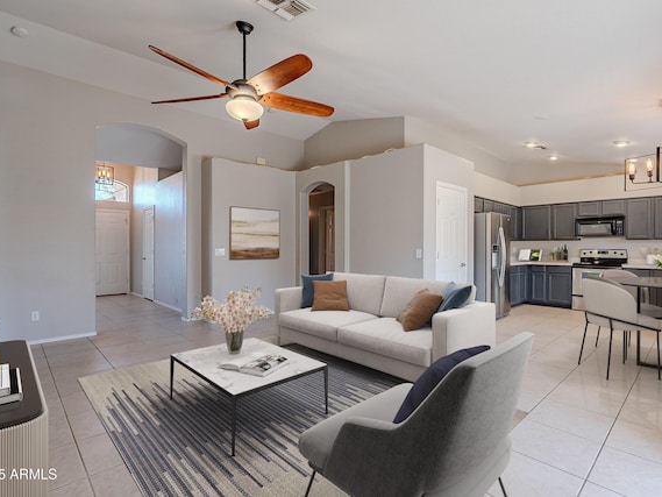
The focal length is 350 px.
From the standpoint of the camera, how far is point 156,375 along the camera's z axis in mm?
3366

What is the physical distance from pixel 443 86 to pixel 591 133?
109 inches

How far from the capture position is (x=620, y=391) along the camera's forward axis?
286 centimetres

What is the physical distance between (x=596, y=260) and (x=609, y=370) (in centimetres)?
421

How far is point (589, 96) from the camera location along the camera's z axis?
403 centimetres

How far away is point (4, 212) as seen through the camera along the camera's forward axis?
4289 mm

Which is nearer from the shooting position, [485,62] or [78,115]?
[485,62]

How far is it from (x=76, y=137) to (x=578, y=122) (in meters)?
6.86

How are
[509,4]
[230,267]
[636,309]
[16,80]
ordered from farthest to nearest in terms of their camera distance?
[230,267]
[16,80]
[636,309]
[509,4]

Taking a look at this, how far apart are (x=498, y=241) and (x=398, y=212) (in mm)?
2021

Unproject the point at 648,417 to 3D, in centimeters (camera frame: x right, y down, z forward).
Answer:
(228, 121, 243)

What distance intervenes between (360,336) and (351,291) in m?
1.02

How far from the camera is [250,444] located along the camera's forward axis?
7.34 feet

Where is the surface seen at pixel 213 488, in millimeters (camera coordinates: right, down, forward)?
(-600, 1230, 1835)

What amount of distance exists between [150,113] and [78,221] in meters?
1.87

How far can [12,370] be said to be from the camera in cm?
178

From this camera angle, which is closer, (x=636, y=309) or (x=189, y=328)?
(x=636, y=309)

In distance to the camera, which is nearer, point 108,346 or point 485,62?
point 485,62

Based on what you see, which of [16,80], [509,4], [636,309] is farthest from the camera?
[16,80]

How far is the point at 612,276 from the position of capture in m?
3.98

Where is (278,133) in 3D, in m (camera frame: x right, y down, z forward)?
(-1.00, -2.22, 6.83)

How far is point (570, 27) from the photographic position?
289 centimetres

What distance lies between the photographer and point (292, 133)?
6.92m
